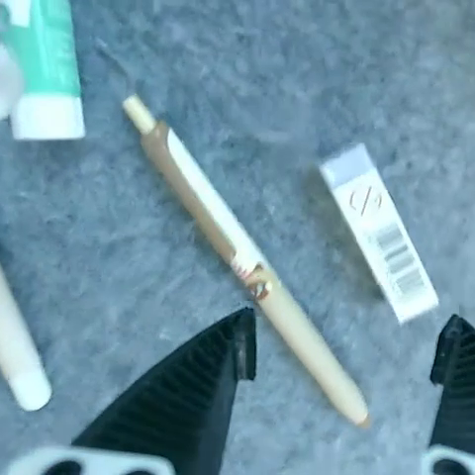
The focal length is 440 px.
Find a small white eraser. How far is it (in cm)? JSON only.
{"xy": [382, 233], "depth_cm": 14.6}
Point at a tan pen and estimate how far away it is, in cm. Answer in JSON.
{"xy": [228, 237], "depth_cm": 15.2}
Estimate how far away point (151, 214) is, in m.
0.158
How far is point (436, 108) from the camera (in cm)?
15.4
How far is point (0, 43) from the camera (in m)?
0.126
